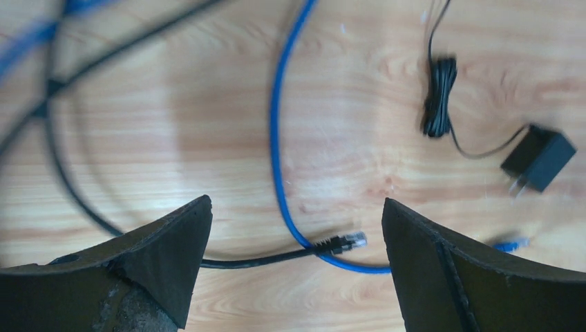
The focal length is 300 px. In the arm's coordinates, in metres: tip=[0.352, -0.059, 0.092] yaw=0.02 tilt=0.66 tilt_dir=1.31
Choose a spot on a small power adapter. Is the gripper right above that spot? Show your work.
Small power adapter: pixel (544, 151)
Going straight down, the gripper lands at: (273, 164)
Error right in the image: about 0.231 m
Error up in the image: about 0.006 m
Image right, in the arm's axes = (cos(yaw), sin(yaw)) = (cos(0.02), sin(0.02)) = (1.000, 0.020)
Image up, in the arm's axes = (-sin(yaw), cos(yaw)) = (-0.020, 1.000)
Move = error right * image right + error up * image up = 0.231 * (1.000, 0.020) + 0.006 * (-0.020, 1.000) = (0.231, 0.011) m
New position = tip + move = (0.352, -0.059) + (0.231, 0.011) = (0.583, -0.048) m
Distance to move = sqrt(0.231^2 + 0.011^2) = 0.231 m
Lined up (within 0.02 m)? 0.231 >= 0.02, so no
